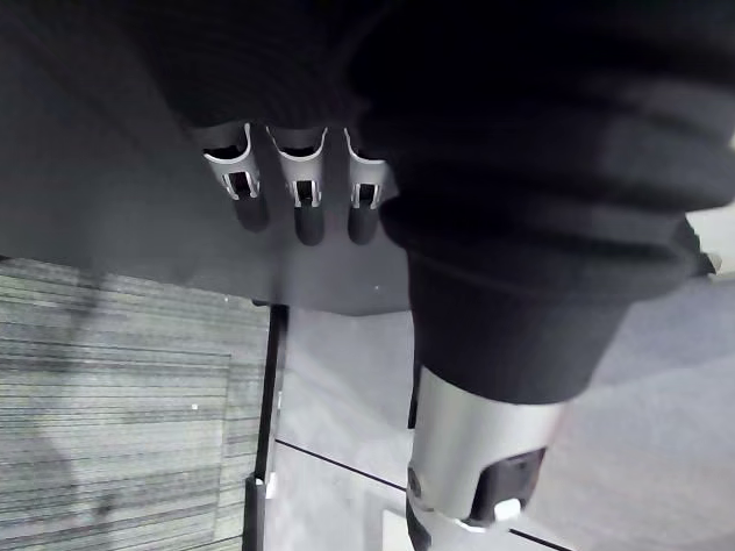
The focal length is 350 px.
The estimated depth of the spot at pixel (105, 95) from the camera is 111 mm.
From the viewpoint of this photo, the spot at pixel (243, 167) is 141 mm away.
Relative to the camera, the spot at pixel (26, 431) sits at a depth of 467 mm.
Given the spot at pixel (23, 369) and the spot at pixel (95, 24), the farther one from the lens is the spot at pixel (23, 369).
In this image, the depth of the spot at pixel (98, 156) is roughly 144 mm.
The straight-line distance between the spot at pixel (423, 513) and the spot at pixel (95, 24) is 128 mm.
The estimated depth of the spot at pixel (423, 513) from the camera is 72 mm.
